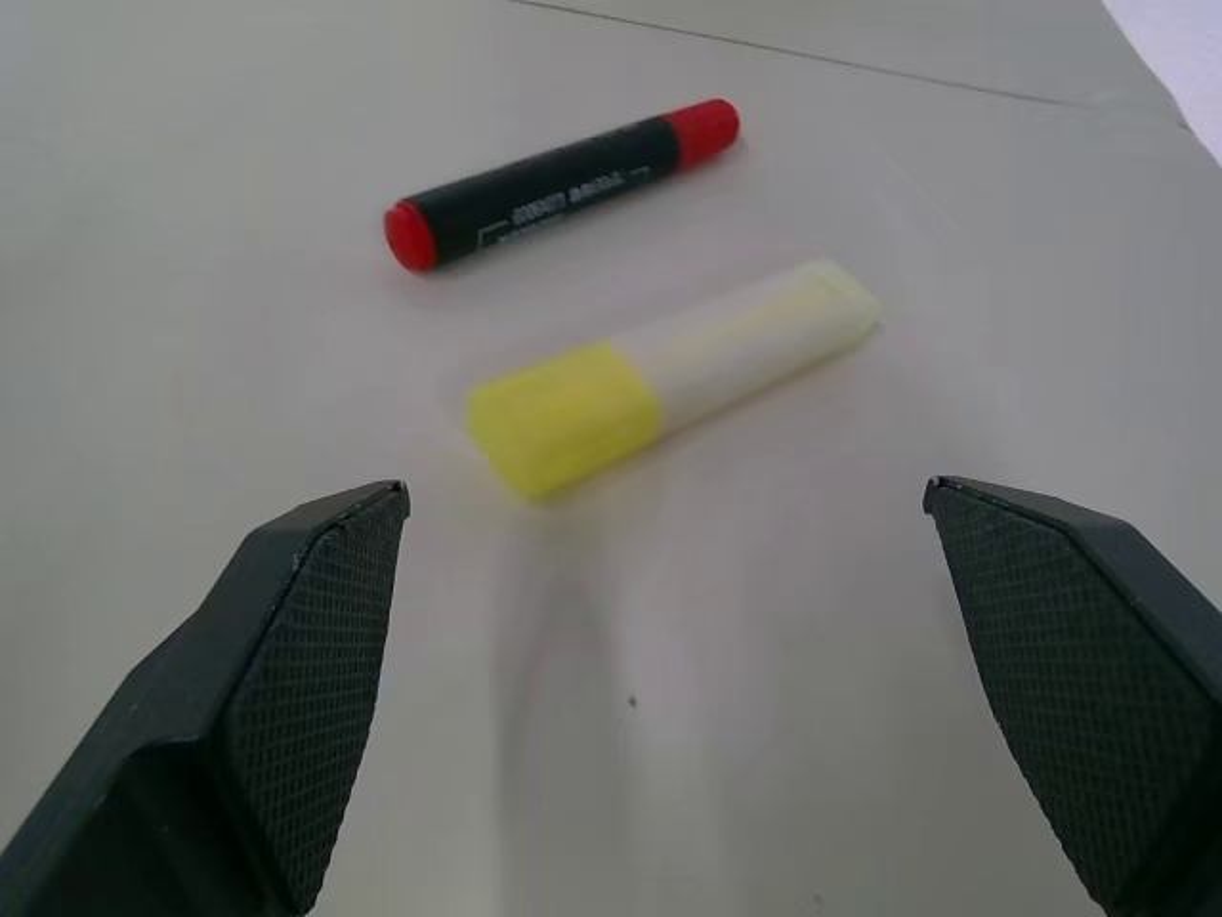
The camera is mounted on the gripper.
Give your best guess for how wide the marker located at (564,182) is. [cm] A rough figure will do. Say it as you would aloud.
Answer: two centimetres
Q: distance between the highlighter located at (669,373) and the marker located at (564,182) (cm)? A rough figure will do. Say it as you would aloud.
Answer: seven centimetres
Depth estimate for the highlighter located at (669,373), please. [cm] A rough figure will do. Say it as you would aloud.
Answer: seventeen centimetres
